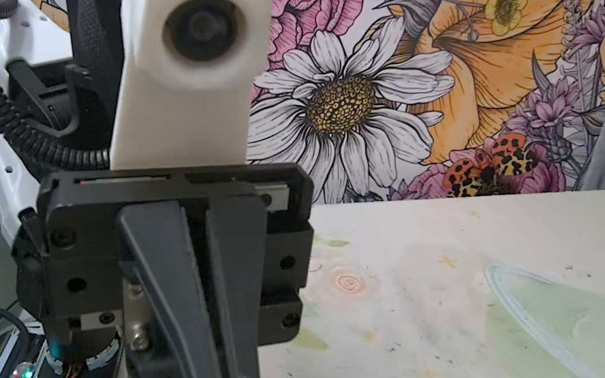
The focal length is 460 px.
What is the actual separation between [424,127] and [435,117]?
0.83 inches

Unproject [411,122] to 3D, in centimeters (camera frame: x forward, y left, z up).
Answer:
(73.8, -16.3, 9.5)

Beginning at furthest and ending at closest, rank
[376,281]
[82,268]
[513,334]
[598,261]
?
1. [598,261]
2. [376,281]
3. [513,334]
4. [82,268]

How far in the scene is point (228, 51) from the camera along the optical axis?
0.421 ft

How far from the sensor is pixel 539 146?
2.604 feet

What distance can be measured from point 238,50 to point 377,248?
19.90 inches

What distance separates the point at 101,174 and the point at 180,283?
0.059 metres

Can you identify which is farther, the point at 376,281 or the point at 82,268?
the point at 376,281

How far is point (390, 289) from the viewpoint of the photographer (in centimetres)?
54.2

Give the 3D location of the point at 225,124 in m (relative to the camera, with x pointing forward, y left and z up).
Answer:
(0.166, 0.029, 0.022)

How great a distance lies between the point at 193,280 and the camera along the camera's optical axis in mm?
129

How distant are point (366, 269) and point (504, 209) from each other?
26.7 centimetres

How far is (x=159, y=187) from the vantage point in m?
0.155

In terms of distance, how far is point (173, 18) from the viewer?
11.5 centimetres

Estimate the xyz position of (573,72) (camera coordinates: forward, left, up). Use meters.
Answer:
(0.749, -0.401, 0.163)

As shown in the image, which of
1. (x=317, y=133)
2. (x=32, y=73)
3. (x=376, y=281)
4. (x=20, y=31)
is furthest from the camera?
(x=317, y=133)

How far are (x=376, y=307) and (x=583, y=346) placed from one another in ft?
0.650

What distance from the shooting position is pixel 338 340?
46.7 cm

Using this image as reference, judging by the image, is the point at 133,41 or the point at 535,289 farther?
the point at 535,289

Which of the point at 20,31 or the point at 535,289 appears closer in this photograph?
the point at 20,31

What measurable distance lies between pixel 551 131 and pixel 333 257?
0.438 metres

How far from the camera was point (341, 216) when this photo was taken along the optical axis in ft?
2.219

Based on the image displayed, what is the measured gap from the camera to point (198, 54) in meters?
0.126
